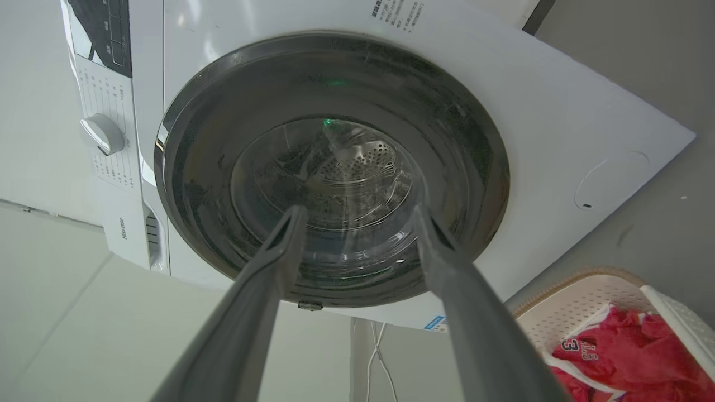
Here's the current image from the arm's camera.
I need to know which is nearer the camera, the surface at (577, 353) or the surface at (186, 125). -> The surface at (186, 125)
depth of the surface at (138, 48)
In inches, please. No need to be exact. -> 12 in
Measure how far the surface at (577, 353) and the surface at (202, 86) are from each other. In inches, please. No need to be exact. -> 25 in
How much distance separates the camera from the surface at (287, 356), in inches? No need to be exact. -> 51 in
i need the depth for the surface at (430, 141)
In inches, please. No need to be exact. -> 13 in
